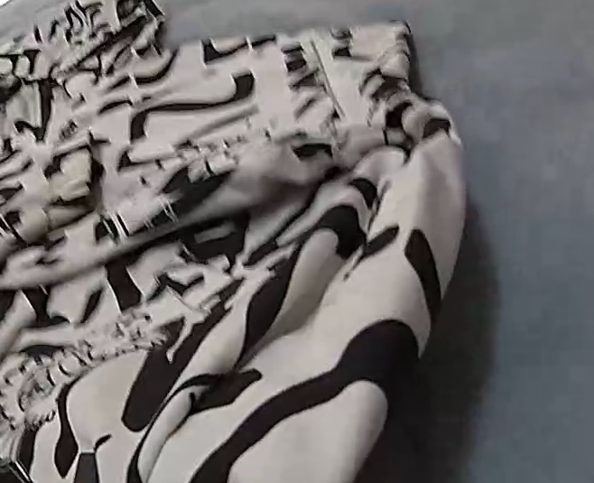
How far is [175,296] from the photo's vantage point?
0.870 feet

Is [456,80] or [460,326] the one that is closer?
[460,326]

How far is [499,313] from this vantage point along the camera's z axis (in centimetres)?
21.0

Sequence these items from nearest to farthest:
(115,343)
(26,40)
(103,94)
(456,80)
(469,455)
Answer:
(469,455), (115,343), (456,80), (103,94), (26,40)

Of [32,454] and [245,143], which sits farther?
[245,143]

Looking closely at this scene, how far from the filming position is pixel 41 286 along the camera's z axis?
0.31 m

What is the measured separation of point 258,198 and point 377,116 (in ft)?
0.28

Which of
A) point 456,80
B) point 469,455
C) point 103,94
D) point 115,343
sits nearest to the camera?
point 469,455

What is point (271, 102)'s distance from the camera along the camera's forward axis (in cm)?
38.1

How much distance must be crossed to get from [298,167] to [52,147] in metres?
0.24

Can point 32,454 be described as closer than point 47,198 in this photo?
Yes

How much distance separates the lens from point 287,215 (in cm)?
27.8

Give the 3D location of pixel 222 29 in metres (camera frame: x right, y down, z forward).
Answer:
(-0.063, -0.214, 0.527)

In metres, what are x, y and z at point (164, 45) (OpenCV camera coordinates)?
(-0.126, -0.207, 0.542)

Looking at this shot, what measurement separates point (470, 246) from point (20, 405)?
0.22m

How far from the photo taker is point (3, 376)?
248mm

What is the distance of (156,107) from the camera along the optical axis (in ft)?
1.40

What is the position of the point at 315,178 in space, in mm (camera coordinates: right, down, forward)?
(10, -32, 279)

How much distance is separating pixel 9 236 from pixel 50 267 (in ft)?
0.18

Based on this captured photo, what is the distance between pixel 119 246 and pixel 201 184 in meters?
0.06

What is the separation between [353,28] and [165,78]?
169mm

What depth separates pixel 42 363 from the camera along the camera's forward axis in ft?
0.81

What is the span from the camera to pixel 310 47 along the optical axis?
0.42 meters
